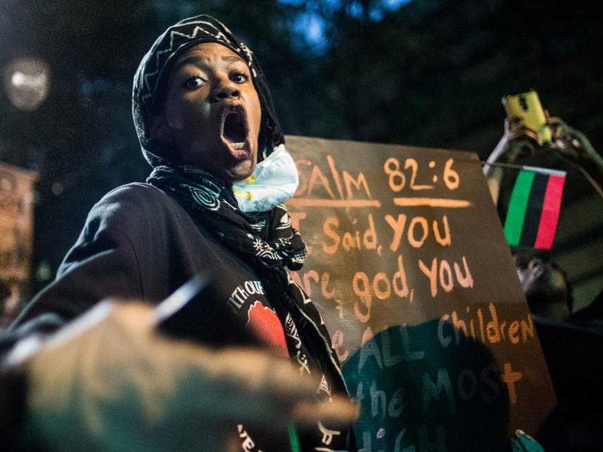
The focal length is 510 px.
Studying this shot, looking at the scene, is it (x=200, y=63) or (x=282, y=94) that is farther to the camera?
(x=282, y=94)

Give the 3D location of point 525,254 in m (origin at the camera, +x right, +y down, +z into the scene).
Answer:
(1.69, 0.22, 3.81)

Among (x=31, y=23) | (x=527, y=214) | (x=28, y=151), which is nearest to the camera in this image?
(x=527, y=214)

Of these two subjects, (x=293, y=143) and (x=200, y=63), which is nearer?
(x=200, y=63)

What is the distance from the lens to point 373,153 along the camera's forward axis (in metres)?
2.25

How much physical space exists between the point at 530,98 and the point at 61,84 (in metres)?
5.39

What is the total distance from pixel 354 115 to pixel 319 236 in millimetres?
5854

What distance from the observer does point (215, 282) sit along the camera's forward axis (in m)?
1.10

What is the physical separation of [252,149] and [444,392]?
112 centimetres

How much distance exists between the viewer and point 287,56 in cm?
672

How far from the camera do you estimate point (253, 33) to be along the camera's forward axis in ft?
21.1

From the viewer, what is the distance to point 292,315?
1.26m

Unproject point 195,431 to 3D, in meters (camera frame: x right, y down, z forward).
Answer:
(-0.11, 0.22, 0.55)

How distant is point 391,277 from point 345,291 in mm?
231

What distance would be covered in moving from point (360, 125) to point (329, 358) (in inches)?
289

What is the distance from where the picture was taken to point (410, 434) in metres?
1.70

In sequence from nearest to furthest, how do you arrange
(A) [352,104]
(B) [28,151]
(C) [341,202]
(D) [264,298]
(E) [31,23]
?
(D) [264,298] < (C) [341,202] < (E) [31,23] < (B) [28,151] < (A) [352,104]

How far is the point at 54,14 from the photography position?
17.1 ft

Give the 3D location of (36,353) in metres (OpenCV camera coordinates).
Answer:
(-0.28, 0.14, 0.55)

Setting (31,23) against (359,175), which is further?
(31,23)

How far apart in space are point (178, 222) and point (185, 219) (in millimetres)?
55

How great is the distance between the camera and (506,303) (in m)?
2.16

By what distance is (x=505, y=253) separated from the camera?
2.28 meters
